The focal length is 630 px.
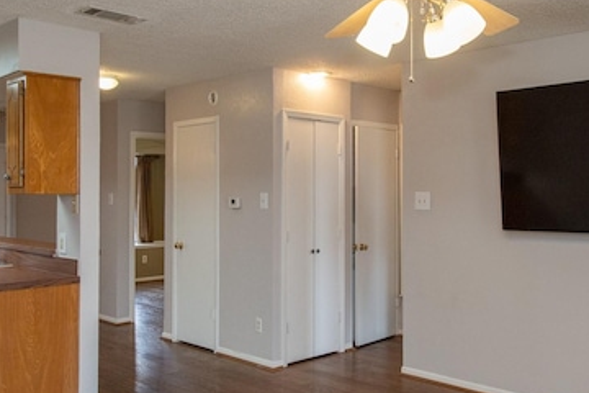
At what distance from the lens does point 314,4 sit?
329 centimetres

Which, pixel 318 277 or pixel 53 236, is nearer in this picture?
pixel 318 277

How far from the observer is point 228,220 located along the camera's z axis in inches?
212

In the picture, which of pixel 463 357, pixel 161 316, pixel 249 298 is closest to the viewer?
pixel 463 357

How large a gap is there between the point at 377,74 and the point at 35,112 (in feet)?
8.85

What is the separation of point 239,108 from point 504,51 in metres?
2.22

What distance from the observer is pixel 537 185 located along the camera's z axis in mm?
3868

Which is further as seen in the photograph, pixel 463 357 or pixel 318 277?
pixel 318 277

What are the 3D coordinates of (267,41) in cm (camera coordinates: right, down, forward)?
(-17, -102, 415)

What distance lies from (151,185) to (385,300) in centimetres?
555

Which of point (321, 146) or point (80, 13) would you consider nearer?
point (80, 13)

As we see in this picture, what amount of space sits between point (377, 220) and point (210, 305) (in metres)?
1.68

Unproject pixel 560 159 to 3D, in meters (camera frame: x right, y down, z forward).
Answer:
(1.64, -0.23, 3.75)

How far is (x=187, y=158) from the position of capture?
19.2 feet

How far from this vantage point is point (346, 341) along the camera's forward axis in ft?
18.2

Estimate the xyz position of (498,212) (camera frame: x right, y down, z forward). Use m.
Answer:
(1.38, 0.11, 4.17)

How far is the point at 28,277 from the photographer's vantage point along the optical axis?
3943mm

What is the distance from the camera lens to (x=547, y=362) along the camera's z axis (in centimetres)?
391

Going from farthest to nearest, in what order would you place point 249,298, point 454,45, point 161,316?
point 161,316
point 249,298
point 454,45

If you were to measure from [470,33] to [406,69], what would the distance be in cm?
279

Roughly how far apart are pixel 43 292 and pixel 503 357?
9.58 ft

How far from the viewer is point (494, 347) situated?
4181 mm

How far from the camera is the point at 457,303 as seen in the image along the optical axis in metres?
4.40
